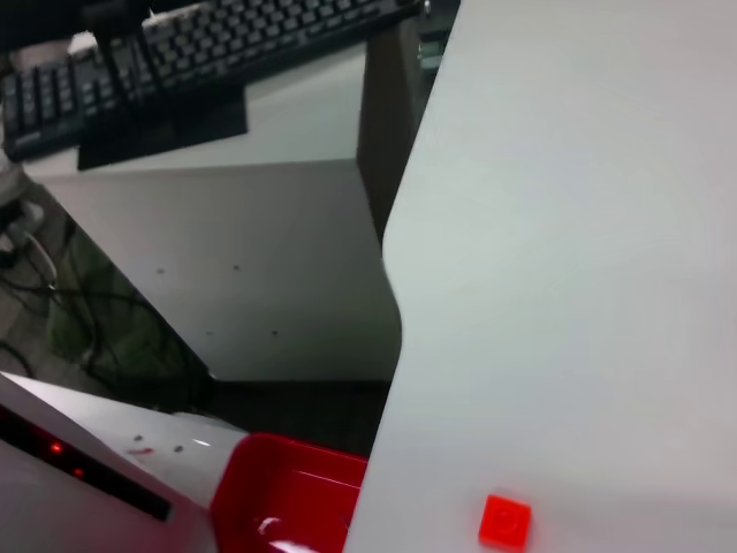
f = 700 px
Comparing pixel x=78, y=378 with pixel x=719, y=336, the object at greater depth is pixel x=78, y=378.
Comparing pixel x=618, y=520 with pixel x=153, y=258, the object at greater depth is pixel x=153, y=258.
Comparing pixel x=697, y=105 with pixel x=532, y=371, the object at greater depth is pixel x=697, y=105.
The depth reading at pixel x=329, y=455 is 72.3 cm.
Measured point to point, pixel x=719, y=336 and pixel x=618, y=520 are 8.0 cm apart.
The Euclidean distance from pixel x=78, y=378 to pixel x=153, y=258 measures 43.2 cm.
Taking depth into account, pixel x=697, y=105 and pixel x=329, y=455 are 51.8 cm apart.
